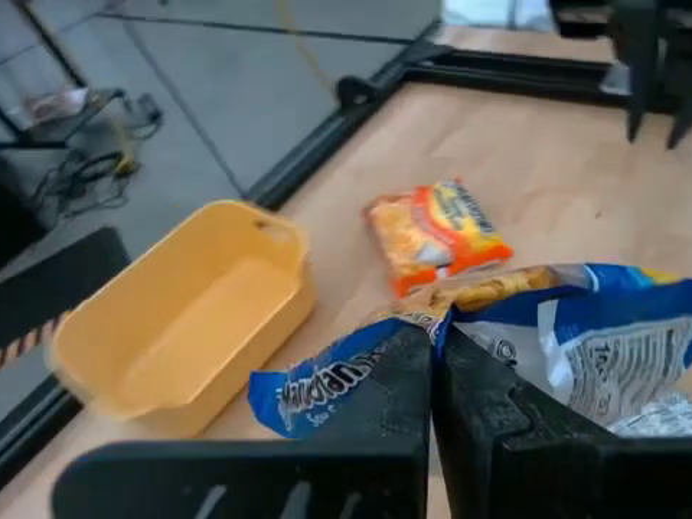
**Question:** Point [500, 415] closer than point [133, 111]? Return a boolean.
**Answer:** True

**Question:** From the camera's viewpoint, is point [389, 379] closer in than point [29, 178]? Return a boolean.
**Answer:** True

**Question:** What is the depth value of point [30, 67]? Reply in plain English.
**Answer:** It's 3.01 m away.

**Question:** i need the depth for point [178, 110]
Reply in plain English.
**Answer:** Point [178, 110] sits about 2.91 m away.

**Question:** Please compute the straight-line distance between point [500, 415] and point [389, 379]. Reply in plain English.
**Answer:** Close to 0.02 m.

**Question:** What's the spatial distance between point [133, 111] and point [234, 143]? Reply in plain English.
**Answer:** Close to 0.87 m.

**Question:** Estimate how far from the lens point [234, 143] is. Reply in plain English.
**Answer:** Roughly 2.50 m.

